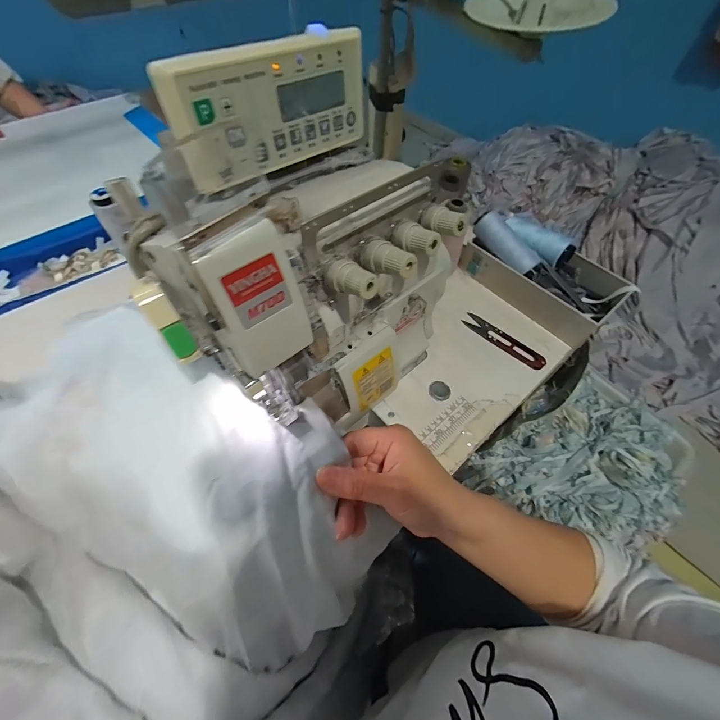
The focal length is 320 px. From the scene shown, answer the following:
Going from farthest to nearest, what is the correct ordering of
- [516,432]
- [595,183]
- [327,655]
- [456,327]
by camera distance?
[595,183], [516,432], [456,327], [327,655]

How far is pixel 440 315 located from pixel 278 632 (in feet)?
1.254

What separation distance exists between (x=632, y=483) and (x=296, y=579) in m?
0.753

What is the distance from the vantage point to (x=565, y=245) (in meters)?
0.439

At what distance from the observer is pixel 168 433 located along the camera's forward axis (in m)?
0.246

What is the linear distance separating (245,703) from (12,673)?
0.154 meters

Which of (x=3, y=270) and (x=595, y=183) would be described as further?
(x=595, y=183)

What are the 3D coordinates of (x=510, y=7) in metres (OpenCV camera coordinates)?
(0.142, -0.332, 0.306)

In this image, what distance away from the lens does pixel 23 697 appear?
0.677 ft

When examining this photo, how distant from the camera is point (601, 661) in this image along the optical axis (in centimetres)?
22.4

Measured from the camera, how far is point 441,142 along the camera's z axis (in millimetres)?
2307

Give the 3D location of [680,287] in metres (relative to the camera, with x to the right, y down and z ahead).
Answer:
(1.568, -0.353, 1.586)

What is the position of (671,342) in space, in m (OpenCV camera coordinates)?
(1.472, -0.083, 1.532)

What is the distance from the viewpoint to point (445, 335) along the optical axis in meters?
0.443

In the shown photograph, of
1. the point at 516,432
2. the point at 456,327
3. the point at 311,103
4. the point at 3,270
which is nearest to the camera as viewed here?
the point at 311,103

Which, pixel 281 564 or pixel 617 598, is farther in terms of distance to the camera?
pixel 617 598

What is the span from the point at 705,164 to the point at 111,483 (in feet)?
8.064

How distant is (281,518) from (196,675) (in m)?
0.130

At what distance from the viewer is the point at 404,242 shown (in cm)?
24.1

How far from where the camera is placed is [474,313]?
46.6cm

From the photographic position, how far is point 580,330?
42.4cm

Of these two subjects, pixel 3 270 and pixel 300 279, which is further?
pixel 3 270

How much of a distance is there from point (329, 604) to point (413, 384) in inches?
9.16
